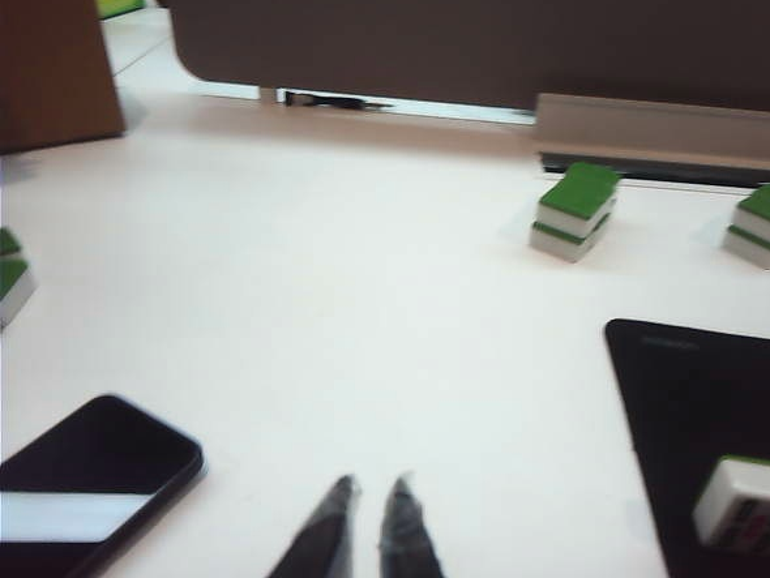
required lateral move for the phone ... left
axial distance tip to the phone ... 13 centimetres
